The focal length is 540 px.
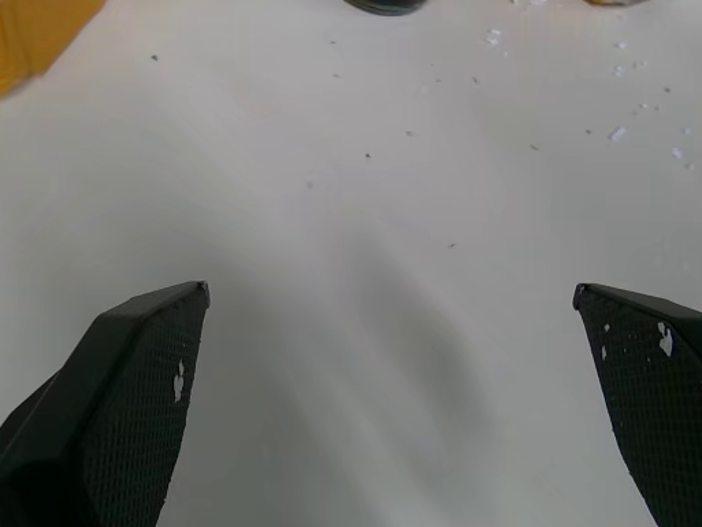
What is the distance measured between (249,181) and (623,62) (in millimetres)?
201

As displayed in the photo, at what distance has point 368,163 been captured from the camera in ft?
0.650

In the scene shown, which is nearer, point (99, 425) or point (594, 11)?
point (99, 425)

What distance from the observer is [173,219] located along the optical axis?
16.9cm

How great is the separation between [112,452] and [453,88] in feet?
0.669

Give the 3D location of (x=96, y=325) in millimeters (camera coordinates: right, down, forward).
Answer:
(-36, 9, 75)

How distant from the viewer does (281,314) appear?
0.162 m

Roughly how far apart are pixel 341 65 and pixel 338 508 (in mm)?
165

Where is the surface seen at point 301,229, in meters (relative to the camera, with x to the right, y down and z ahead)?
(-0.016, -0.011, 0.178)

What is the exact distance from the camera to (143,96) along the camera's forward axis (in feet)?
0.632

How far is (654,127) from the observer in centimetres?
24.7

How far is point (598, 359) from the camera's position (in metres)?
0.096

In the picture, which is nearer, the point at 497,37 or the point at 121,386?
the point at 121,386

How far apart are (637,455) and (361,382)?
0.085 m

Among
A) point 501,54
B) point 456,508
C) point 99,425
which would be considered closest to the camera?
point 99,425

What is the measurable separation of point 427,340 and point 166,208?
9.2 centimetres

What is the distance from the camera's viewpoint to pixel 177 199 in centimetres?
17.4

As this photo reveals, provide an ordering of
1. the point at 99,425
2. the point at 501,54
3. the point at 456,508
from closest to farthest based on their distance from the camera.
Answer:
1. the point at 99,425
2. the point at 456,508
3. the point at 501,54

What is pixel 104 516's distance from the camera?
0.061 meters

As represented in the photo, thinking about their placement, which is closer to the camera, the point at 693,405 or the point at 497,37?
the point at 693,405

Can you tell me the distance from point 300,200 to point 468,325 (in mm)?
69

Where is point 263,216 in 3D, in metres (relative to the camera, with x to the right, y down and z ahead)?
(-0.029, -0.015, 0.177)

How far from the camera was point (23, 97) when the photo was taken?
182 mm
